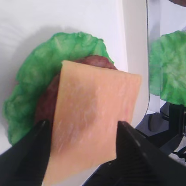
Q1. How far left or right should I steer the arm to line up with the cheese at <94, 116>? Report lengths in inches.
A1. 0.3 inches right

